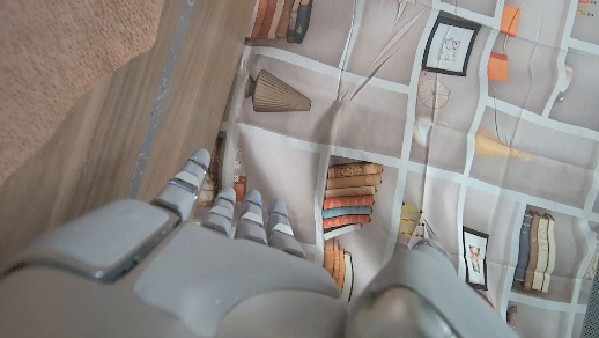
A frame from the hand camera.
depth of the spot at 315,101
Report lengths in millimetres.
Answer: 535 mm
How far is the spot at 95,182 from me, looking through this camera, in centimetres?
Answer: 16.8 cm
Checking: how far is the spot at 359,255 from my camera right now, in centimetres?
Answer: 53.6 cm
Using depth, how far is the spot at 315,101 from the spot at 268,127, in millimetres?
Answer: 109 mm
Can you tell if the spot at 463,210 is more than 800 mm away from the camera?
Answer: no
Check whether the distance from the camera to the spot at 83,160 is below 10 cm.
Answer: no
